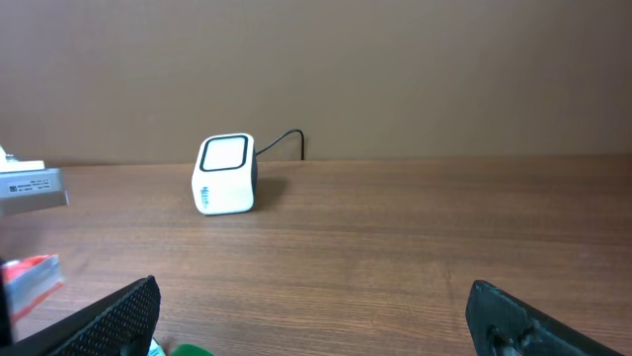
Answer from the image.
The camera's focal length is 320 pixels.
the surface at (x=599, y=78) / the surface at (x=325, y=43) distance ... 435 mm
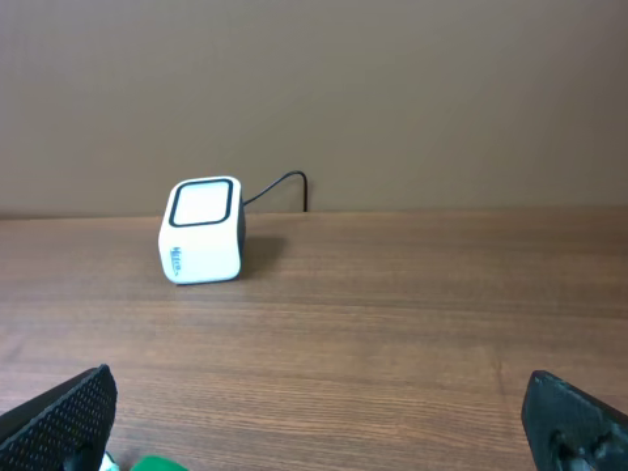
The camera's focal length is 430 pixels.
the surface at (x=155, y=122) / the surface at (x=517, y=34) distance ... 491 mm
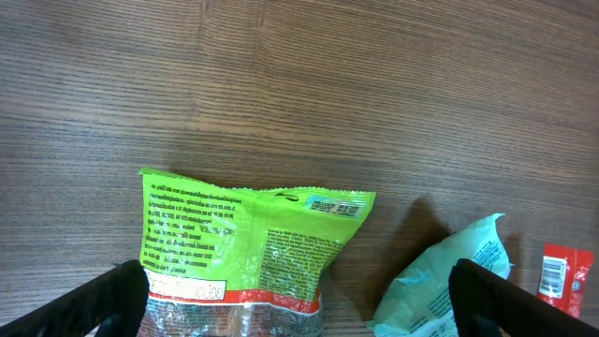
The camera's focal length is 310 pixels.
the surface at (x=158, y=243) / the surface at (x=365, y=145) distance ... 154 mm
